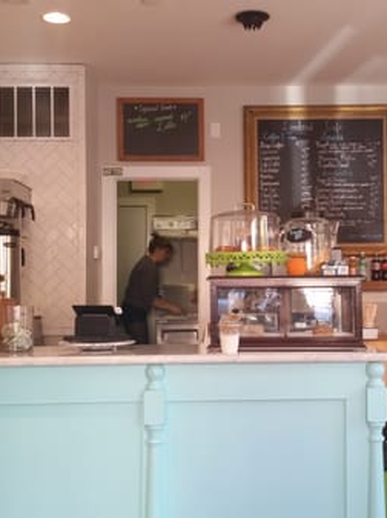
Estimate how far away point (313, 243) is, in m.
2.855
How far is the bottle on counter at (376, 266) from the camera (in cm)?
502.7
